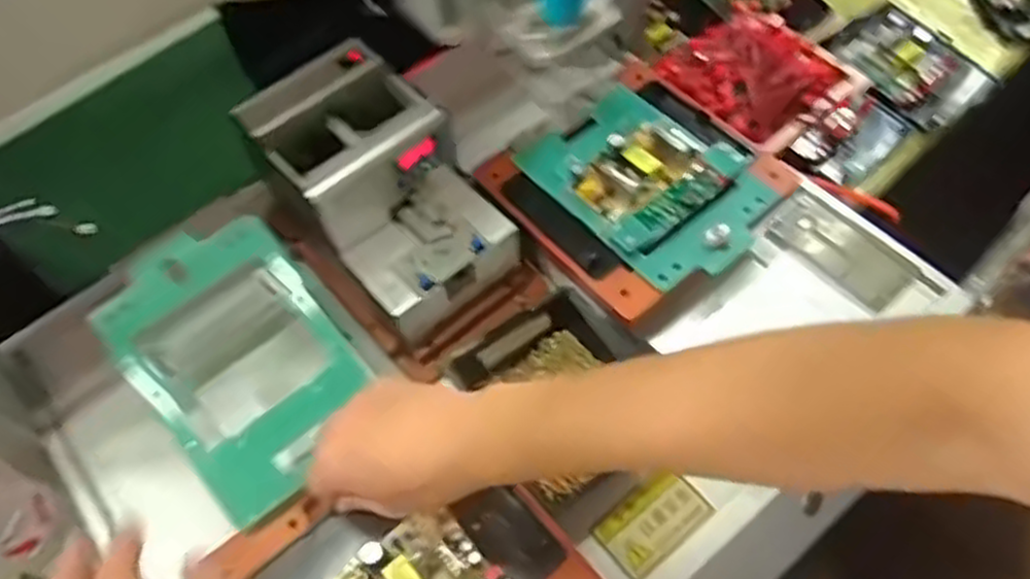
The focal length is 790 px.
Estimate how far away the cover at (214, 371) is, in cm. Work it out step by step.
Opposite edges: (142, 268), (303, 486)
Physical size ~ 19.3 cm
Size in pixels = sqrt((303 - 142)**2 + (486 - 268)**2) = 271 px
Depth = focal length * physical size / size in pixels = 790 * 19.3 / 271 = 56.3 cm
